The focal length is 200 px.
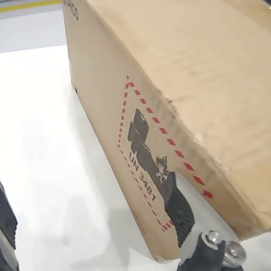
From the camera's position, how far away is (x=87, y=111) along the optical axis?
293mm

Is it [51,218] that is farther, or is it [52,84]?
[52,84]

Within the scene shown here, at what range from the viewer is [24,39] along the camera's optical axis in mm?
1489

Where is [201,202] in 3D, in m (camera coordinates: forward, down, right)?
(0.096, 0.030, 0.030)

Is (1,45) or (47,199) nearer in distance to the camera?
(47,199)

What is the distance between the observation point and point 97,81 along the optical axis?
0.21 meters

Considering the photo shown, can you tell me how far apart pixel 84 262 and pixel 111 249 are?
0.03 meters

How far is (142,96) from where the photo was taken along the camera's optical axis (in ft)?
0.42

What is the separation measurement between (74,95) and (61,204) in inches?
7.38

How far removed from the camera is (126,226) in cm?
22.4

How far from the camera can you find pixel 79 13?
7.48 inches

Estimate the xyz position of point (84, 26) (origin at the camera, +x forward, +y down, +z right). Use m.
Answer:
(0.187, -0.098, -0.045)

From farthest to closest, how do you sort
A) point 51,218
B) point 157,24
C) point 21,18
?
point 21,18 > point 51,218 > point 157,24

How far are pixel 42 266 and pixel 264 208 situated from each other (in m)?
0.20

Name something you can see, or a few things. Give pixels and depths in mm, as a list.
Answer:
- box (196, 64): 118 mm

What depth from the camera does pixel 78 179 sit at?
0.25 meters

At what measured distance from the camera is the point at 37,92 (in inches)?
12.97

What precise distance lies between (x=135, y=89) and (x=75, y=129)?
0.18 m
